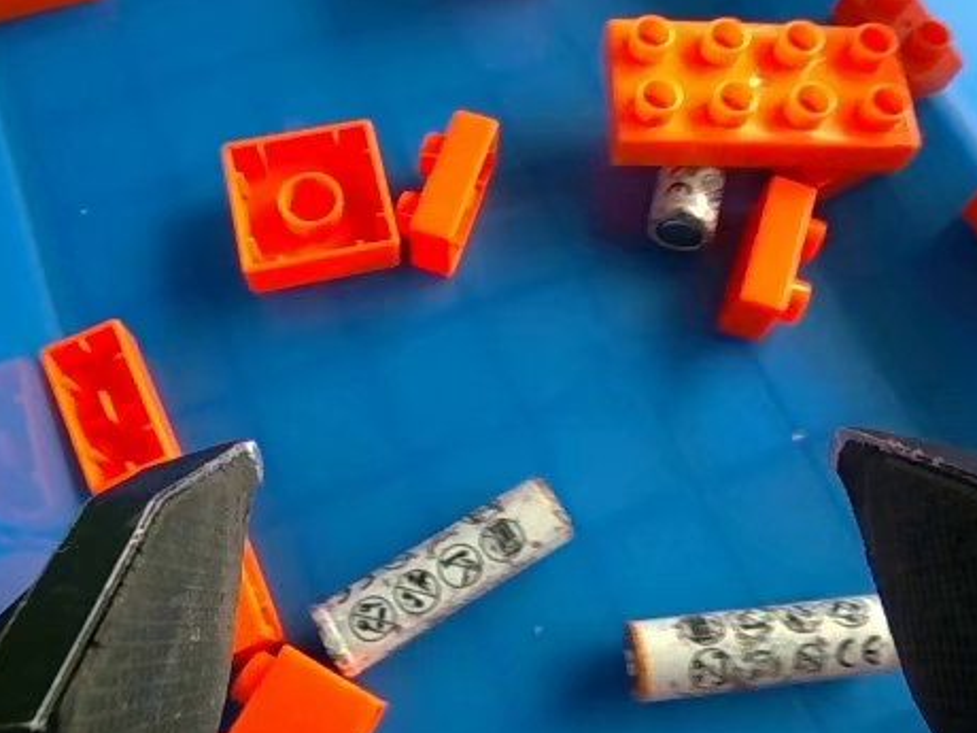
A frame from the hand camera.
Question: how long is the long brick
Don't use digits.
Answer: Six centimetres

